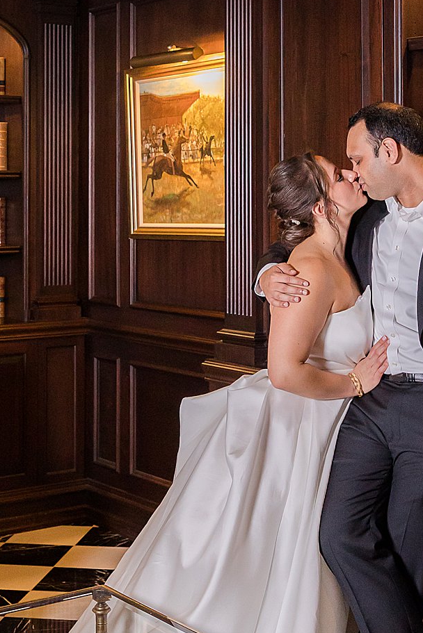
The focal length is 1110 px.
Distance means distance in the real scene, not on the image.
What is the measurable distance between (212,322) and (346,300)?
182cm

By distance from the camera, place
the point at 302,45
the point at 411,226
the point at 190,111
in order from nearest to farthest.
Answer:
the point at 411,226 < the point at 302,45 < the point at 190,111

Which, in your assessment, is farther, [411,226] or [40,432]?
[40,432]

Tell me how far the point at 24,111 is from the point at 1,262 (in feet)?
2.86

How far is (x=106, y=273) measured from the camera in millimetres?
6108

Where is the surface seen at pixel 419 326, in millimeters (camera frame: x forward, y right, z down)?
(3294, 609, 24)

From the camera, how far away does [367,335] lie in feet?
11.6

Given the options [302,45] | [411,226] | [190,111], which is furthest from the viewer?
[190,111]

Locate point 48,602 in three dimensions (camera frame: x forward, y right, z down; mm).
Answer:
(3045, -428, 742)

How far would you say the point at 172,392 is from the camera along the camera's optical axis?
5596mm

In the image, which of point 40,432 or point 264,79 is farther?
point 40,432

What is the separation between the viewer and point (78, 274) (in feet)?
20.5

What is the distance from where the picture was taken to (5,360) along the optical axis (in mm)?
5894

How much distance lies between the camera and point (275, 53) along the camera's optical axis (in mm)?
4408

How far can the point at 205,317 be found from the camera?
5359mm

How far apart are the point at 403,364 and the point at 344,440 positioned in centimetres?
29

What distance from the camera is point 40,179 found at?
6.07m

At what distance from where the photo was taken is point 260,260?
4.55 metres

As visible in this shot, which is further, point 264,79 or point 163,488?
point 163,488

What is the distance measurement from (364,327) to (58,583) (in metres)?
2.16

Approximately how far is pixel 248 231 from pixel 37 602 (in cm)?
201

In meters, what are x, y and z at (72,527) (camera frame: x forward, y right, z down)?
(5.97, -0.72, 1.08)

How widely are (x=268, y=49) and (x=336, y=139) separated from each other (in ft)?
1.91
